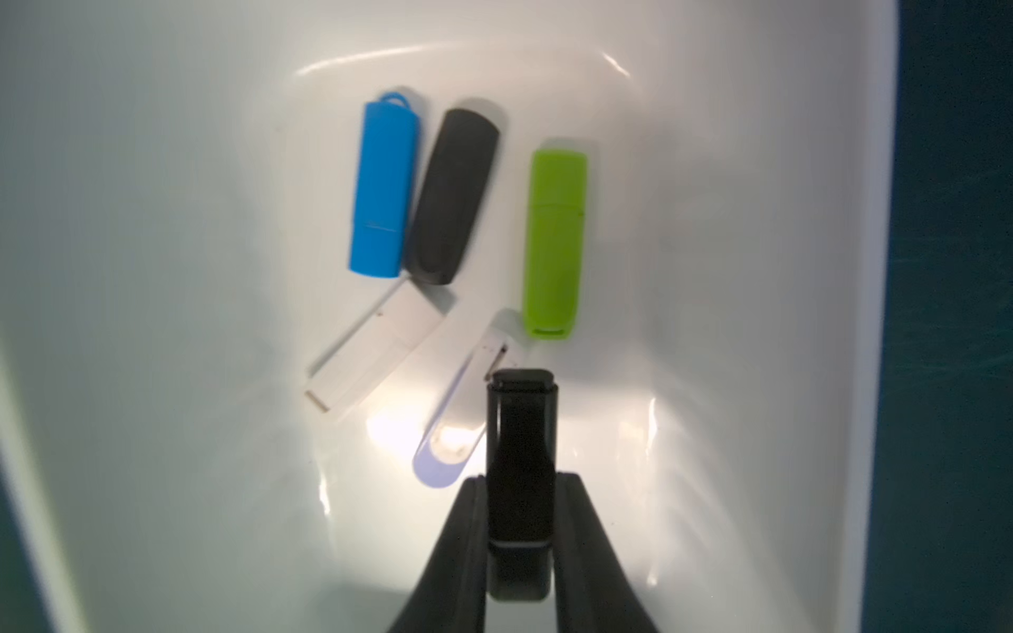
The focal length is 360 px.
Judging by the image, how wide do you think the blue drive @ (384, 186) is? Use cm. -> 1.8 cm.
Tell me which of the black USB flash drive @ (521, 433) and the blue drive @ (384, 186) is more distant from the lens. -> The blue drive.
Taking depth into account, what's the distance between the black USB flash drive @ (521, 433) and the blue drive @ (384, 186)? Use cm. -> 8.4 cm.
